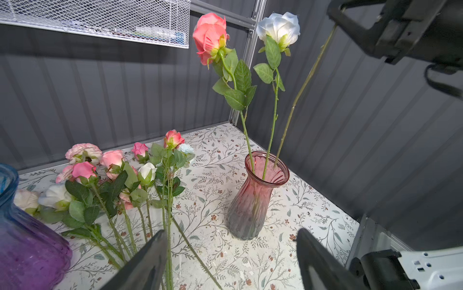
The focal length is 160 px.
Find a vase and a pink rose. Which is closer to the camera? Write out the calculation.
Vase: at (249, 203), depth ≈ 37.2 cm
Pink rose: at (211, 36), depth ≈ 29.8 cm
Depths: 29.8 < 37.2
Closer: pink rose
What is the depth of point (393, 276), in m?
0.301
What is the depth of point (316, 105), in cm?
63.8
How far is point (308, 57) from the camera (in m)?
0.618
